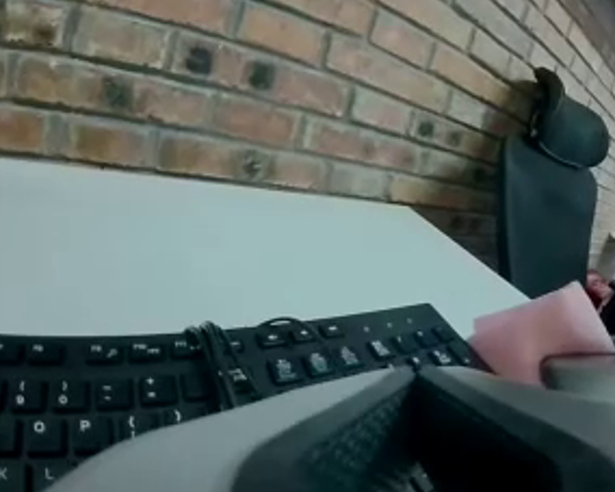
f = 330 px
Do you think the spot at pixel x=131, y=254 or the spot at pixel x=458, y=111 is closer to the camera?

The spot at pixel x=131, y=254

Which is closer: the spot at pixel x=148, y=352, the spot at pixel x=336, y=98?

The spot at pixel x=148, y=352

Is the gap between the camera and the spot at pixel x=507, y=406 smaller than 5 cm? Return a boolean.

False

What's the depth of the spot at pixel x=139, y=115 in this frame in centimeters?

37.8 cm

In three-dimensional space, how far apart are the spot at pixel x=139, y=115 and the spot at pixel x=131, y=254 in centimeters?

20.2 cm

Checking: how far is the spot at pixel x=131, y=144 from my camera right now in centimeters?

39.1 cm

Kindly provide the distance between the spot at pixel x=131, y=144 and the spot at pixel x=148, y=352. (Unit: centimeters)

32.0 cm

